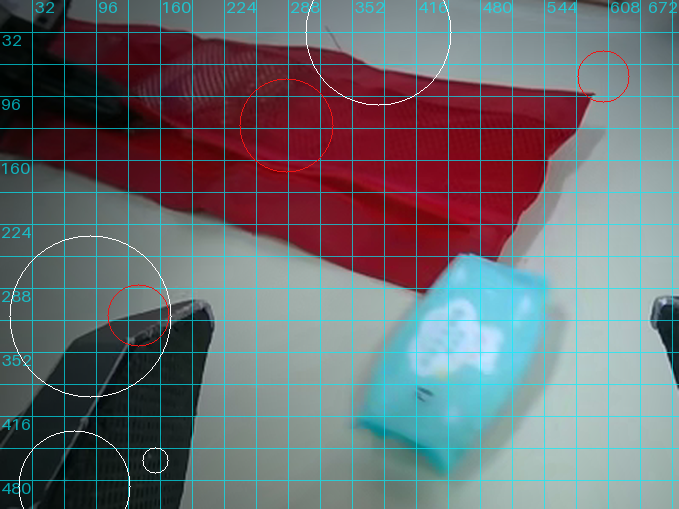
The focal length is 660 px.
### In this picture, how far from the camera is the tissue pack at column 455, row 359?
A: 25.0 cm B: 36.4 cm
A

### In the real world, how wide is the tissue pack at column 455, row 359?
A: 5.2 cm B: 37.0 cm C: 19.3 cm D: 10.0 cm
A

